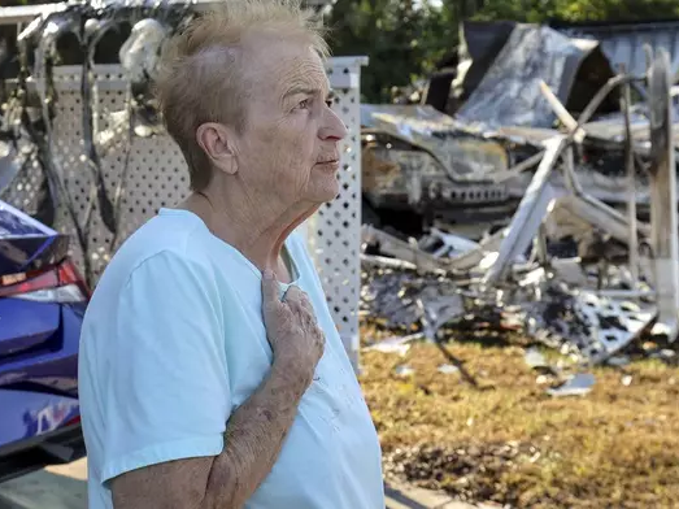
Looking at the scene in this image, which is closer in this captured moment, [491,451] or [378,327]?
[491,451]

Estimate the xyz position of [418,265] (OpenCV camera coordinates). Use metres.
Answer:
(0.78, 0.11, 9.10)

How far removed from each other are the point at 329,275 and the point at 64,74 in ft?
8.30

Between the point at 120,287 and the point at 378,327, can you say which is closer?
the point at 120,287

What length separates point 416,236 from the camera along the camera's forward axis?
11954 mm

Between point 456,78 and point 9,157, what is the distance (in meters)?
9.83

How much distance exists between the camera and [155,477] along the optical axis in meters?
1.33

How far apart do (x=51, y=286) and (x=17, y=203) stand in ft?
11.8

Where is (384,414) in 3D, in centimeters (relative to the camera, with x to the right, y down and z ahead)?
(28, 100, 577)

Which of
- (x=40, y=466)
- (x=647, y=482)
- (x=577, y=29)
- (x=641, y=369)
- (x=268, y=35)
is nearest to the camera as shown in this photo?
(x=268, y=35)

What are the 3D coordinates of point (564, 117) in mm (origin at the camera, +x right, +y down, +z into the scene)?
(2434, -1484, 10036)

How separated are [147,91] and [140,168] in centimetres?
91

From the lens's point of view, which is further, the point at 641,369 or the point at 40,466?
the point at 641,369

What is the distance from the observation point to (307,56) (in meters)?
1.67

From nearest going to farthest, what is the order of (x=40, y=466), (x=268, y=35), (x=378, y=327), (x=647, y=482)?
(x=268, y=35), (x=40, y=466), (x=647, y=482), (x=378, y=327)

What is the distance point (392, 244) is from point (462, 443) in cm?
446

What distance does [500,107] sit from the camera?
13.7 m

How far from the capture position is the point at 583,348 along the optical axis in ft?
23.3

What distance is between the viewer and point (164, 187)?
6.66 m

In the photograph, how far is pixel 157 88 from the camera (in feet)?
5.59

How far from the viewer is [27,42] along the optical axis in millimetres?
6380

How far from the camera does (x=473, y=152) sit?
35.8 ft

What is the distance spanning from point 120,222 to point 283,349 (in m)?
5.55
